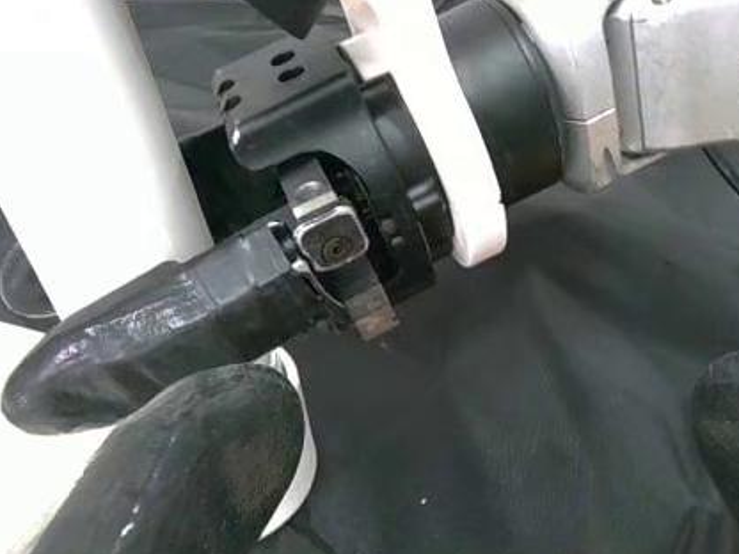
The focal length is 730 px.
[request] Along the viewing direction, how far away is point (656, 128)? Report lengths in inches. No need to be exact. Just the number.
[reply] 6
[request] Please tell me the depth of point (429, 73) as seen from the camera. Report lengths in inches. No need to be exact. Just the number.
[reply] 5
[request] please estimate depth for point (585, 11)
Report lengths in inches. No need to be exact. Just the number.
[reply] 6
